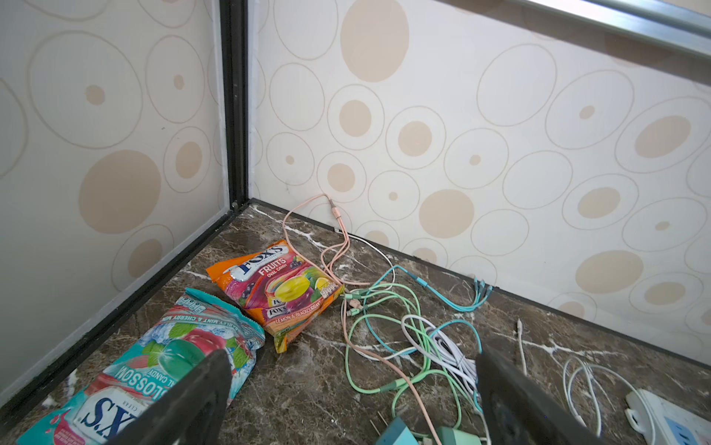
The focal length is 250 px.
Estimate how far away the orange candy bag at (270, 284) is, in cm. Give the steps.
True size ≈ 10.7 cm
Edges: (245, 310), (299, 256)
Apparent size = √((299 − 245)² + (310 − 256)²) = 76 px
Distance from the camera = focal length × true size ÷ apparent size = 250 × 10.7 ÷ 76 = 35.2 cm
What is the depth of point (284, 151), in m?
0.505
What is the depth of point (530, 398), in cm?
6.8
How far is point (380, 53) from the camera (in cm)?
38.8
